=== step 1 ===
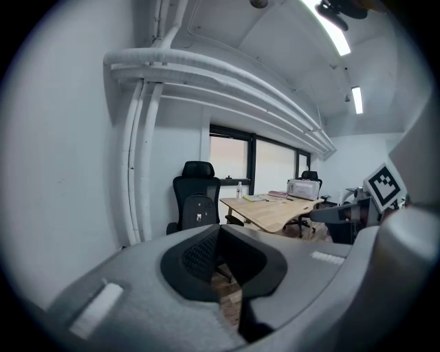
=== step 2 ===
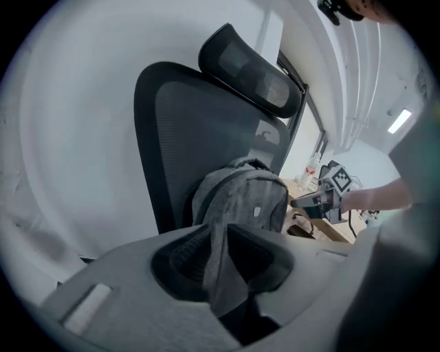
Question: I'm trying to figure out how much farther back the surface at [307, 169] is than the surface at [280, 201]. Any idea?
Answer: Approximately 19 centimetres

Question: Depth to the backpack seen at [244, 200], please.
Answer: Approximately 19 centimetres

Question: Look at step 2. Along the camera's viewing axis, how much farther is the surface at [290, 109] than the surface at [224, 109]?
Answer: Approximately 6 centimetres

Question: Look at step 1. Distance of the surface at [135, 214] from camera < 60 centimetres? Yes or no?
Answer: No

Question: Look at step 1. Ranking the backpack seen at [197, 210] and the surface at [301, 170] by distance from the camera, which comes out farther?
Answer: The surface at [301, 170]

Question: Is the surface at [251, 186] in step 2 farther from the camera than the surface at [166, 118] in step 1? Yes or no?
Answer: No

